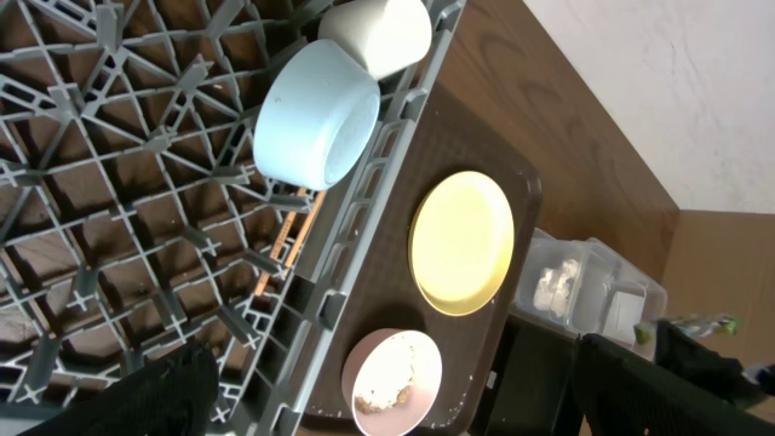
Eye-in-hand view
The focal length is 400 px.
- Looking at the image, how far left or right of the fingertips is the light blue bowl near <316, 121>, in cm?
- left: 4.9 centimetres
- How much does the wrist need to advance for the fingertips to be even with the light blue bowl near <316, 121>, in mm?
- around 194 millimetres
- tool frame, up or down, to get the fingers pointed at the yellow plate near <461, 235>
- down
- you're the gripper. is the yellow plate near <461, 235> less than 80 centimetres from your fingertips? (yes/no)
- yes
